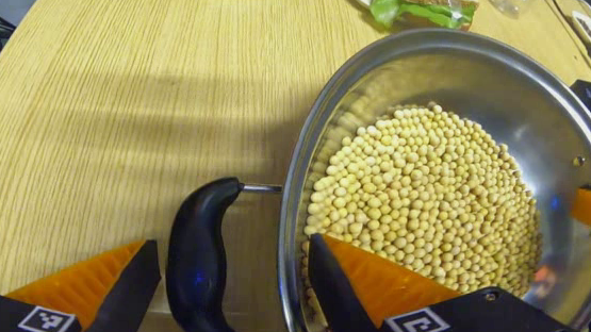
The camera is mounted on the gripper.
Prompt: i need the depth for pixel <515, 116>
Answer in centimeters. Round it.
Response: Approx. 24cm

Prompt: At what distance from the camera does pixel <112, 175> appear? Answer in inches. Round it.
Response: Approx. 7in

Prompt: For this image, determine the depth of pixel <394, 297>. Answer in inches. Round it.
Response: Approx. 4in

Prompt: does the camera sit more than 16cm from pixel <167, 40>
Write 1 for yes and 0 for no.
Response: 1

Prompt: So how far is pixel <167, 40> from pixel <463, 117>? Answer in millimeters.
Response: Approx. 248mm

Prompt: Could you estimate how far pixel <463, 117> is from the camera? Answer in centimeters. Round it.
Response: Approx. 25cm

